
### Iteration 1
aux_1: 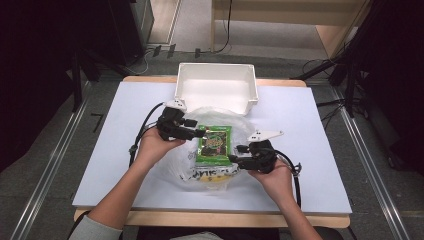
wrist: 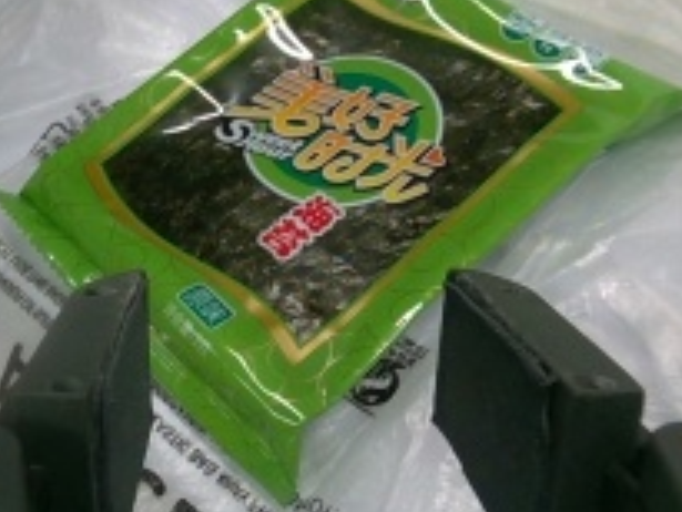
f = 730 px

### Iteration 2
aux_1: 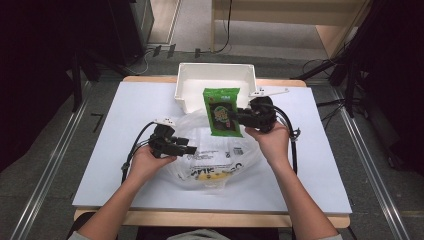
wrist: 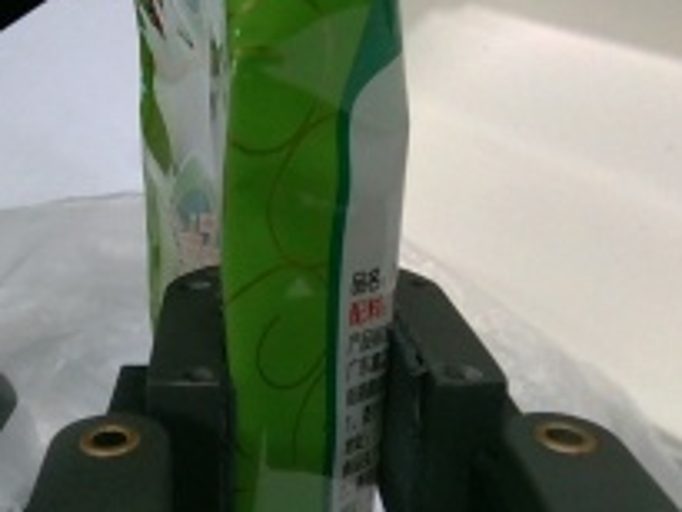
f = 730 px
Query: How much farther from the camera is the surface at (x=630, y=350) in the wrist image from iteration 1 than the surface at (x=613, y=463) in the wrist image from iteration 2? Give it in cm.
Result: 9.4
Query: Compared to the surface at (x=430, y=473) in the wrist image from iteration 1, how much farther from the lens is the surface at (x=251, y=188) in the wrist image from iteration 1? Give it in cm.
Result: 2.5
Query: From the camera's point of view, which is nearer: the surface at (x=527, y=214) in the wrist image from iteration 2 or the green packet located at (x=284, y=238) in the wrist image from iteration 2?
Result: green packet located at (x=284, y=238) in the wrist image from iteration 2
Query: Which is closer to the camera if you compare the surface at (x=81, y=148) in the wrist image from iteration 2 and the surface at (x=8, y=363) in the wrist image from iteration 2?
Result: surface at (x=8, y=363) in the wrist image from iteration 2
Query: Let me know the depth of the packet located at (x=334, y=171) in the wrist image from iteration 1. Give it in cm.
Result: 18.0
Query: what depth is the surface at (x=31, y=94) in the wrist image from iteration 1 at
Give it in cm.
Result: 23.3
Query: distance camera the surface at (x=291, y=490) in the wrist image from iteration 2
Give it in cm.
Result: 8.3
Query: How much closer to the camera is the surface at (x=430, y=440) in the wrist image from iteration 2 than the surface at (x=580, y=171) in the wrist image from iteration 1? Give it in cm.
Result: 9.5
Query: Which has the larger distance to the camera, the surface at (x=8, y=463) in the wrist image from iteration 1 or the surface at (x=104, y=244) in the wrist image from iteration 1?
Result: surface at (x=104, y=244) in the wrist image from iteration 1
